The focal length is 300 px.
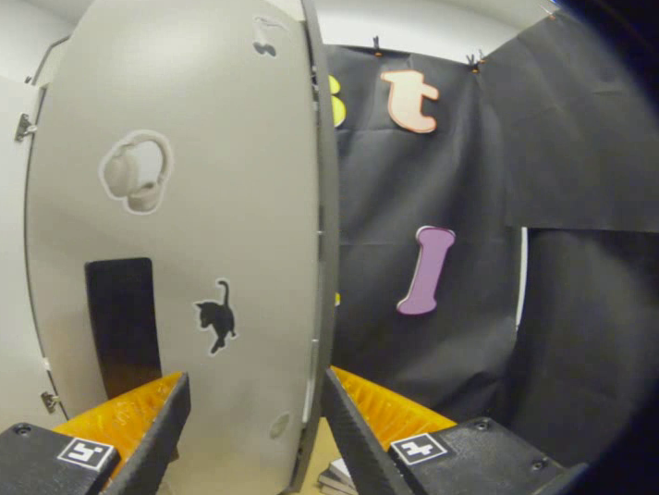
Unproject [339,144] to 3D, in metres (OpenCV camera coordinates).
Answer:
(0.045, -0.340, 0.834)

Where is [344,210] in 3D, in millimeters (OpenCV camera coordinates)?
(45, -118, 840)

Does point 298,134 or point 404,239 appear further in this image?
point 404,239

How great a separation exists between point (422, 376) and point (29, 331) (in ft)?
3.546

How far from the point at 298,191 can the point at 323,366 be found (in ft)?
0.705

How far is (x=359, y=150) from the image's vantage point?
2.743 ft

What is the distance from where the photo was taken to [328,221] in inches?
11.70

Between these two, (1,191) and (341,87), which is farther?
(341,87)

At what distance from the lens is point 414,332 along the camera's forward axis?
2.876 ft

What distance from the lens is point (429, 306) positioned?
0.873 metres

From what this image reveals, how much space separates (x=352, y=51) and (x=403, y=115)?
32.1 cm

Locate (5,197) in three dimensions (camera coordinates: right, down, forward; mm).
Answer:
(-481, -102, 238)

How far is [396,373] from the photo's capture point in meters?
0.886

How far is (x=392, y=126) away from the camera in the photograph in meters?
0.836

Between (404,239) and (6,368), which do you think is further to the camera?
(404,239)

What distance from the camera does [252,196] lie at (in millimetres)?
230

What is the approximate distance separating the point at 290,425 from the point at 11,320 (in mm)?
476

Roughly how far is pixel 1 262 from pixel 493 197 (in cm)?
122.5

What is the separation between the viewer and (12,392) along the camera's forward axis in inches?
8.14

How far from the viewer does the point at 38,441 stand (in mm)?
34

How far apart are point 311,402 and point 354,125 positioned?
81.9 centimetres
